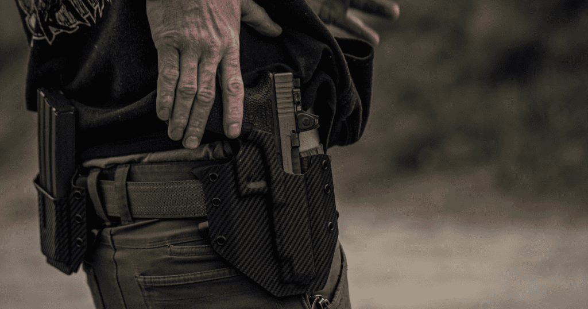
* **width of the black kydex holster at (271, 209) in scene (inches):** 5.1
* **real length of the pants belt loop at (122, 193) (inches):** 2.4
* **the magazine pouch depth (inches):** 31.1
